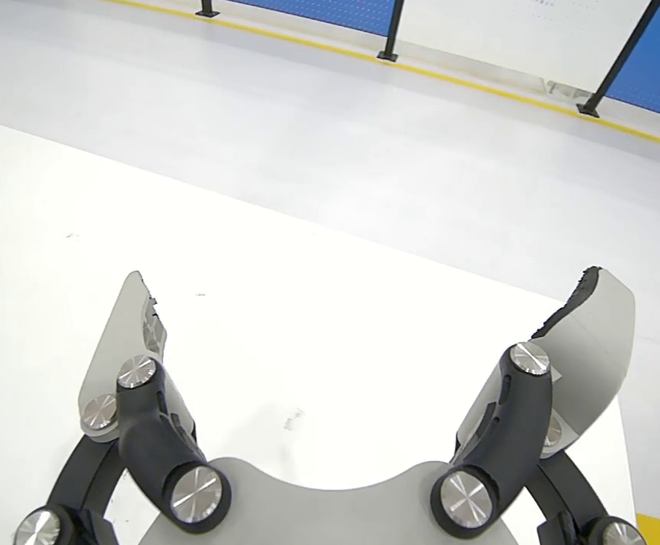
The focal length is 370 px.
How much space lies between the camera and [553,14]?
6.086ft

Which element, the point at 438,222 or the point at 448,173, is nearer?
the point at 438,222

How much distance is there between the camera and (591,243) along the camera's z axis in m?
1.507

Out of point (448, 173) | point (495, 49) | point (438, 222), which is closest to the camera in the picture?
point (438, 222)

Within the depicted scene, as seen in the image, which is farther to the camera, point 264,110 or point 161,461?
point 264,110

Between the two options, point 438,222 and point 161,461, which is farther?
point 438,222

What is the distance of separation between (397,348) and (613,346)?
303 millimetres

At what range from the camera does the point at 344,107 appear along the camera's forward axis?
1914mm

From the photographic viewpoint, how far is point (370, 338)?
37.0 centimetres

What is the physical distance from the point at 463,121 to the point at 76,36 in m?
2.376

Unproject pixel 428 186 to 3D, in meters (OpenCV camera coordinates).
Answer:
(0.411, -0.373, 1.621)

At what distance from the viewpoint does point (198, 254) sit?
41.3 centimetres

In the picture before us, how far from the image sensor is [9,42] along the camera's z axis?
2.047 meters

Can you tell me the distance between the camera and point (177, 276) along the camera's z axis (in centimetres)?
39.4

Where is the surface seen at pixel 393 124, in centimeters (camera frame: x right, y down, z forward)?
(29.4, -75.8, 186.3)

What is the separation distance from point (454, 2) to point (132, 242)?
235.4 cm

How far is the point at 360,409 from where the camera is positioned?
0.328 meters

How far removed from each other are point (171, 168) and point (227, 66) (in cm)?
91.0

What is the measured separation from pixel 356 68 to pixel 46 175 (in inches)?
82.87

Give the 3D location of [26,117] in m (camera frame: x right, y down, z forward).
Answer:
(-1.453, -0.726, 1.669)

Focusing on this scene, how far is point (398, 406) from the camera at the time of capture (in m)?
0.332

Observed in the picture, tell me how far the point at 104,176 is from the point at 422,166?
145.6cm

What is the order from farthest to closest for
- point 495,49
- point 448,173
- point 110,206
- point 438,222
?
point 495,49 → point 448,173 → point 438,222 → point 110,206
